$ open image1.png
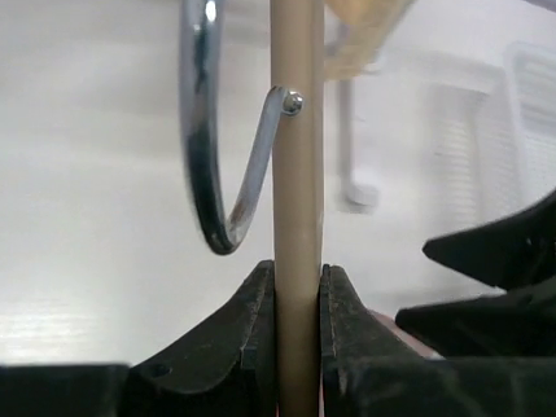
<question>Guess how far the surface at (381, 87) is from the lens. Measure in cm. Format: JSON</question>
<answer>{"answer_cm": 58.7}</answer>
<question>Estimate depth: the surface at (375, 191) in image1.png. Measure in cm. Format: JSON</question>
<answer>{"answer_cm": 51.0}</answer>
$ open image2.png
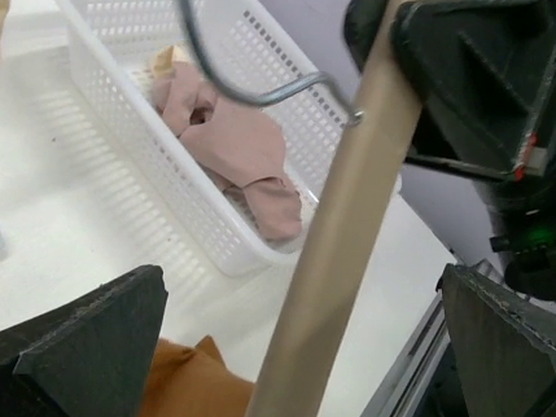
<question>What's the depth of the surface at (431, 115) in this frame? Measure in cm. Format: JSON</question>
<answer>{"answer_cm": 18.2}</answer>
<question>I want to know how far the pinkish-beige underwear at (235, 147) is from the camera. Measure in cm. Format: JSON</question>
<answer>{"answer_cm": 53.5}</answer>
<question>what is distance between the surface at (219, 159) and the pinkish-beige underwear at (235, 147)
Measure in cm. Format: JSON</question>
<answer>{"answer_cm": 2.3}</answer>
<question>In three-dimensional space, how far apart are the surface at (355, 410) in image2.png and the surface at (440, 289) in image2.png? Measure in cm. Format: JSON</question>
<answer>{"answer_cm": 25.5}</answer>
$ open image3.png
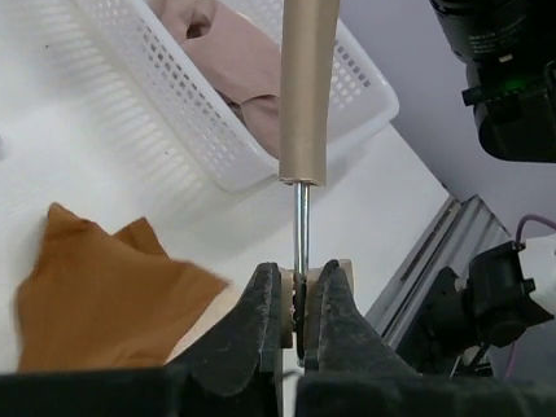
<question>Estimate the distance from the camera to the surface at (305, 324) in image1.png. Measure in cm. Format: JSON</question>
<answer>{"answer_cm": 12.0}</answer>
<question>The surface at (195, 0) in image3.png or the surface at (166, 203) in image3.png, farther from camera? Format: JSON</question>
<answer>{"answer": "surface at (195, 0) in image3.png"}</answer>
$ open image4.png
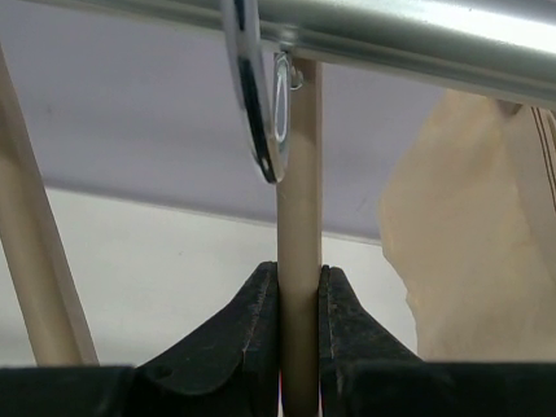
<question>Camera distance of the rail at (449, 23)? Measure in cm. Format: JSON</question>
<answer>{"answer_cm": 8.5}</answer>
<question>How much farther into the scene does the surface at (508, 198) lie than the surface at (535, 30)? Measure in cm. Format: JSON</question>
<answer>{"answer_cm": 16.2}</answer>
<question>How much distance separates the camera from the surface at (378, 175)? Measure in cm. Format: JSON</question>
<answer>{"answer_cm": 49.0}</answer>
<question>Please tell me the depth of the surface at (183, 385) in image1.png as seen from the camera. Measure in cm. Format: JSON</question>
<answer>{"answer_cm": 6.5}</answer>
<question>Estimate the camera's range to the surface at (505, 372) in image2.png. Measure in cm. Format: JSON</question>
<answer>{"answer_cm": 9.7}</answer>
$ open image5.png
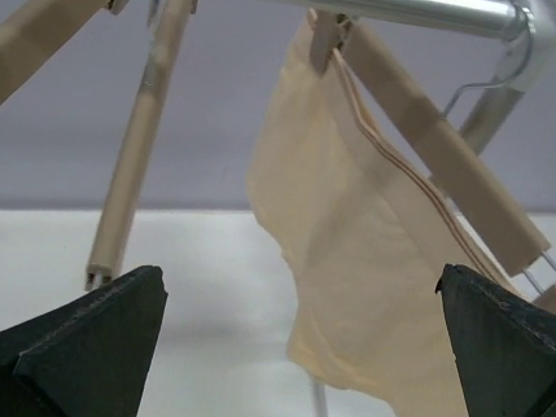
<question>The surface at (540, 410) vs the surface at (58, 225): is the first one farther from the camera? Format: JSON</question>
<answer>{"answer": false}</answer>
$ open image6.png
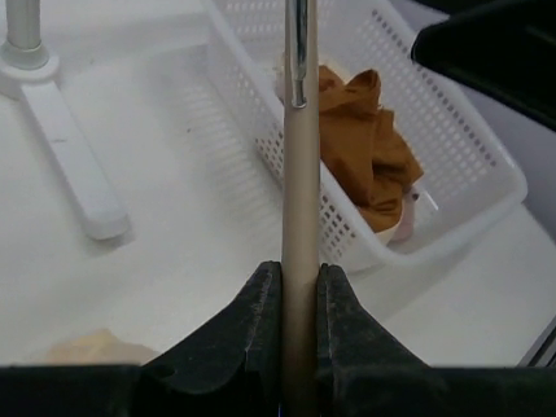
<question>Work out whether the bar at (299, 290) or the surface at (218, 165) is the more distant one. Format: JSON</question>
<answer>{"answer": "surface at (218, 165)"}</answer>
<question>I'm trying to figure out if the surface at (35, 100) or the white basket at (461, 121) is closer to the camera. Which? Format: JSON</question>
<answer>{"answer": "surface at (35, 100)"}</answer>
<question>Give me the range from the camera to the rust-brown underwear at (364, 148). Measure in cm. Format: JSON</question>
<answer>{"answer_cm": 49.7}</answer>
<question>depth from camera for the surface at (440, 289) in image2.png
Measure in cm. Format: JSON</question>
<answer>{"answer_cm": 68.9}</answer>
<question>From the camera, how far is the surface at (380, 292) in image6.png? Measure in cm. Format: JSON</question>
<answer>{"answer_cm": 51.2}</answer>
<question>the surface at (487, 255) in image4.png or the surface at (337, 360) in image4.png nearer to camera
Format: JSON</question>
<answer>{"answer": "surface at (337, 360) in image4.png"}</answer>
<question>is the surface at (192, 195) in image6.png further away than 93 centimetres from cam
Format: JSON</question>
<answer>{"answer": false}</answer>
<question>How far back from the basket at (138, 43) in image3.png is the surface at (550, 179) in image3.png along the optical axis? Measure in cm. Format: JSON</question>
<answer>{"answer_cm": 26.8}</answer>
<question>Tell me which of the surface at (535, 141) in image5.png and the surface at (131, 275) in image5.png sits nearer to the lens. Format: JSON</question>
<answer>{"answer": "surface at (131, 275) in image5.png"}</answer>
